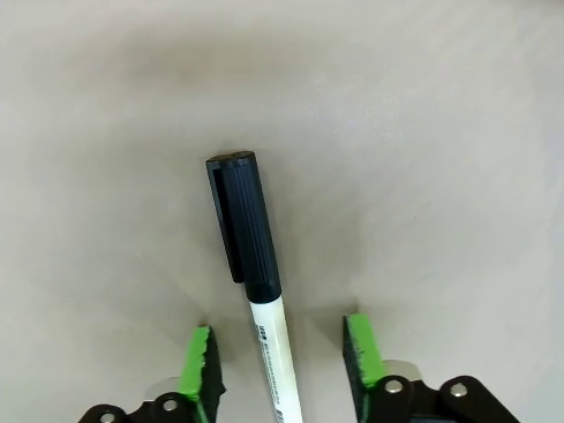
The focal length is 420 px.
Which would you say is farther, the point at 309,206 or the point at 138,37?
the point at 309,206

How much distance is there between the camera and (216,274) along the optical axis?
0.147 metres

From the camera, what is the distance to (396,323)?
16.0cm

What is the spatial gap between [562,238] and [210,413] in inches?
6.30

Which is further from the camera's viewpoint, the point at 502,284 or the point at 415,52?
the point at 502,284

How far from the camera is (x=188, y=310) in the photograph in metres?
0.151

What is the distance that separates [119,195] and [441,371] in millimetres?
154

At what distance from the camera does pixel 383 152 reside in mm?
140

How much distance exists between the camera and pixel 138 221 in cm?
14.0

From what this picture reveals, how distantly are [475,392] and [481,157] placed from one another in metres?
0.086

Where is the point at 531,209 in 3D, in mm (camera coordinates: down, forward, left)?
(-2, 151, -103)

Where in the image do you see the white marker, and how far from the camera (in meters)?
(268, 342), 0.150 meters

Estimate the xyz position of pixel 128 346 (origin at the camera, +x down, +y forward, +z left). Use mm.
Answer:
(54, 154, 61)

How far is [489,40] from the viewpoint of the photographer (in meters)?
0.131

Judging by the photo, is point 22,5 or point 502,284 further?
point 502,284

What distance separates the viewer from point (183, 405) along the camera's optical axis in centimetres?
9.7

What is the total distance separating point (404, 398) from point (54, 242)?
0.129 m

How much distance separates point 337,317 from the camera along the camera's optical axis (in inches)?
6.16
